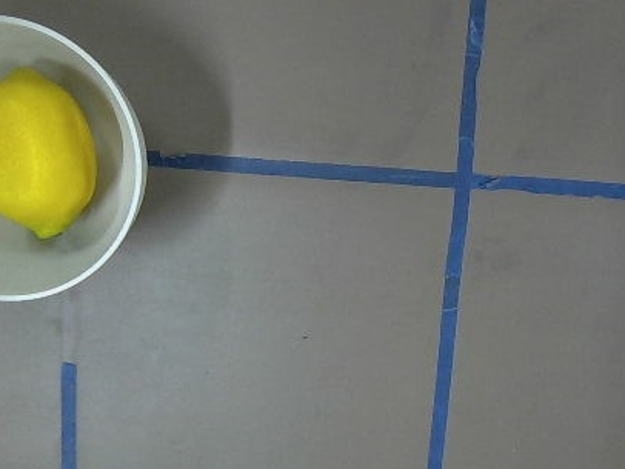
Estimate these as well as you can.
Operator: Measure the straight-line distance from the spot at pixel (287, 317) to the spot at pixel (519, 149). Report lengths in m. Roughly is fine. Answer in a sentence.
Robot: As the crow flies, the spot at pixel (287, 317) to the spot at pixel (519, 149) is 0.18 m.
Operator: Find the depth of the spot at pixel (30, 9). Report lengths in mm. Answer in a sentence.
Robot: The spot at pixel (30, 9) has a depth from the camera of 458 mm.
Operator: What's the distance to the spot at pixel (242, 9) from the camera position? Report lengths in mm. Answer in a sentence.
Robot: From where the picture was taken, the spot at pixel (242, 9) is about 445 mm away.
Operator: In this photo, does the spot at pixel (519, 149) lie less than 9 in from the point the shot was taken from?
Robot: No.
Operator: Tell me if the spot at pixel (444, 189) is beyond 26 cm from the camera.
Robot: Yes.
